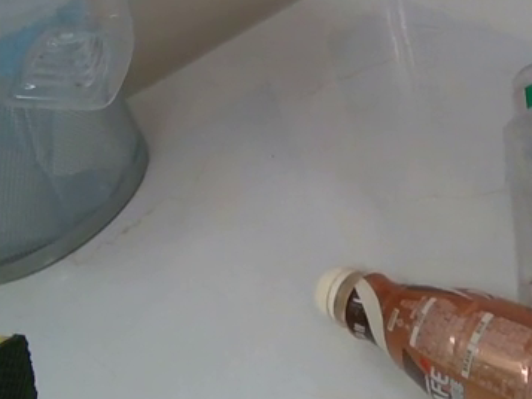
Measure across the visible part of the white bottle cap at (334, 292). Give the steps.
Real size ≈ 2.8 cm
Endpoints: (324, 314), (345, 268)
Size in pixels = √((345 − 324)² + (314 − 268)²) = 51 px
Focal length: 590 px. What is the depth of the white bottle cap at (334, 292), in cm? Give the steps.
Distance from the camera = focal length × real size ÷ size in pixels = 590 × 2.8 ÷ 51 = 32.4 cm
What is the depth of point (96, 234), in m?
0.475
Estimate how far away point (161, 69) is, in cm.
74.0
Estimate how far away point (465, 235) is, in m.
0.373
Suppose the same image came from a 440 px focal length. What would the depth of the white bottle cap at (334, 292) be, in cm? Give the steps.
Distance from the camera = focal length × real size ÷ size in pixels = 440 × 2.8 ÷ 51 = 24.2 cm
